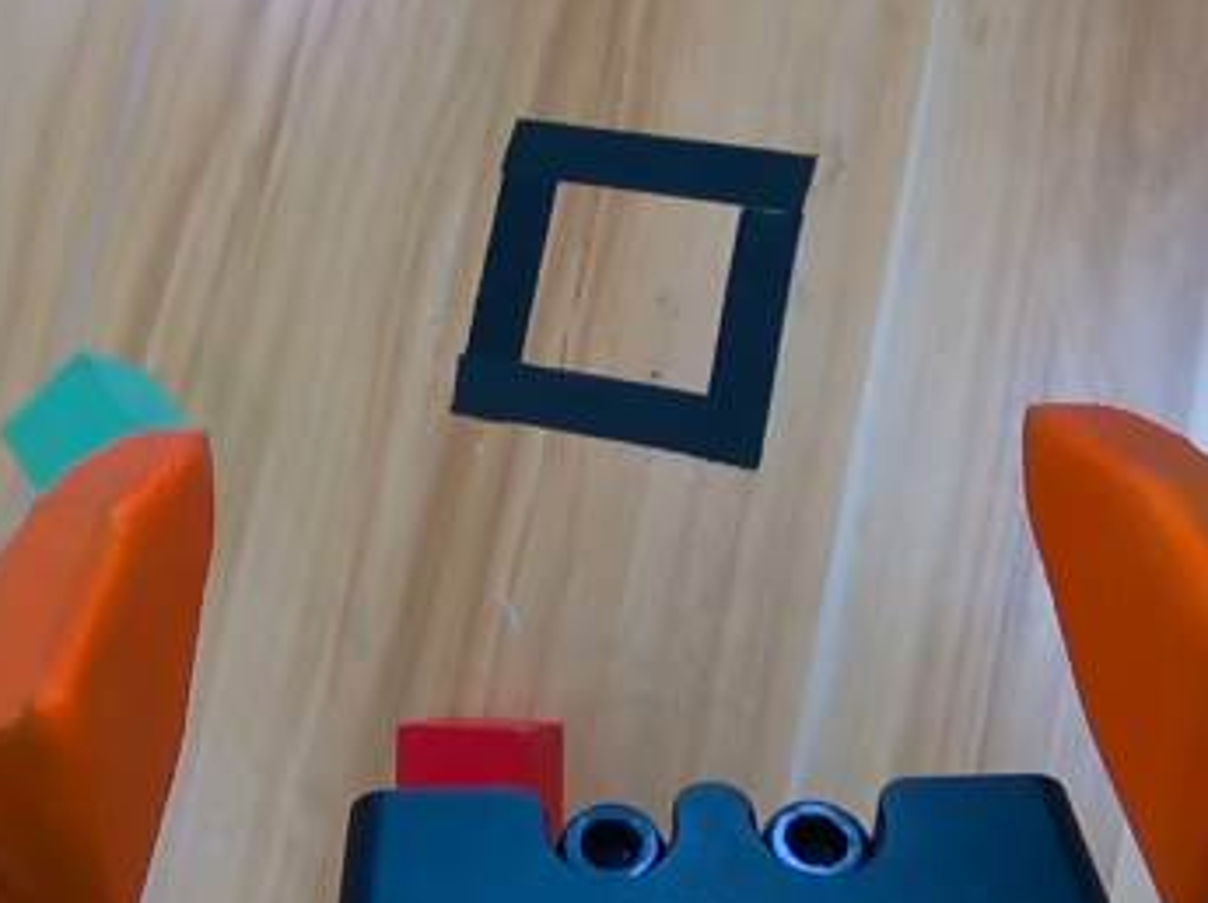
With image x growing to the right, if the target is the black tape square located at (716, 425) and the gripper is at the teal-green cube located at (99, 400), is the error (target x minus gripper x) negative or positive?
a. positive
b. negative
a

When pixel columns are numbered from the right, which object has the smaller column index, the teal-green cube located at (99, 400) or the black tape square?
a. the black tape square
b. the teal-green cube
a

